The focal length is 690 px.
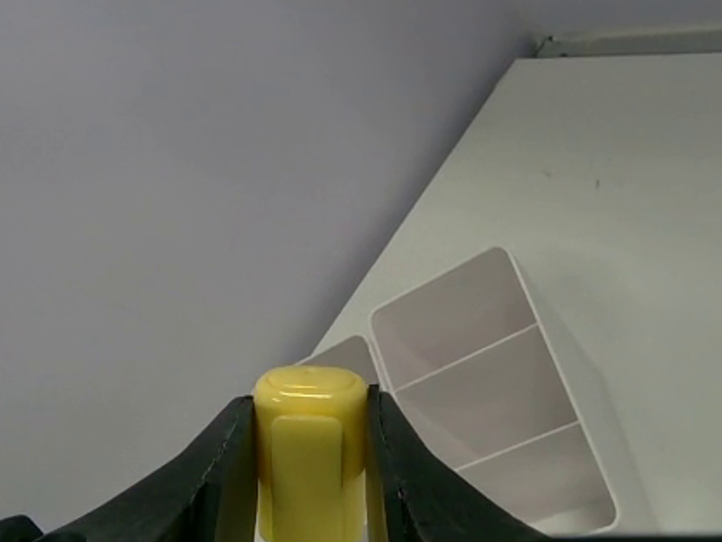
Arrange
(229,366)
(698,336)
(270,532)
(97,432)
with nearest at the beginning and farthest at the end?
(270,532)
(698,336)
(97,432)
(229,366)

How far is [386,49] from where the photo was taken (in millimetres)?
655

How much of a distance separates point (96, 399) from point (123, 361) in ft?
0.127

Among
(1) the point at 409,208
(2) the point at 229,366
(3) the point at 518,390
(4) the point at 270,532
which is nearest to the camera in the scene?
(4) the point at 270,532

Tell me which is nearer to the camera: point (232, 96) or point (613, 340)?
point (613, 340)

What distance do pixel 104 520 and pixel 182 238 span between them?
512mm

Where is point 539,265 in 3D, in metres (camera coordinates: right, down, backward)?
(0.137, -0.003, -0.535)

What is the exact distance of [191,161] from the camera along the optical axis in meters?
0.567

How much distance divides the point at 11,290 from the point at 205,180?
0.575 feet

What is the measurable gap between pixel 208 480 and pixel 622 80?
59.7 centimetres

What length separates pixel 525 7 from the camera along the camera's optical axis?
71.6 cm

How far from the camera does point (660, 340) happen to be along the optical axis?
0.437m

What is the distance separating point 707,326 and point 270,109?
380 mm

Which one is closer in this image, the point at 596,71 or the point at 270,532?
the point at 270,532

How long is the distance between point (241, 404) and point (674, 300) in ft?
1.264

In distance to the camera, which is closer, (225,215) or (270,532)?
(270,532)

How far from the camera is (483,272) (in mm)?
391

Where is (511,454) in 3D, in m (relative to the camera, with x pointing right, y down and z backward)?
(0.078, 0.096, -0.353)

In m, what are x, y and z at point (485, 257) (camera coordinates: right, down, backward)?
(0.069, -0.007, -0.385)

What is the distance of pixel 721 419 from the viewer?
385 millimetres

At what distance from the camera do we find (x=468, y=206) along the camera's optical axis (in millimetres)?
630

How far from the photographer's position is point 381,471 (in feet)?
0.325

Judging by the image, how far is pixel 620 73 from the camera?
2.007 ft
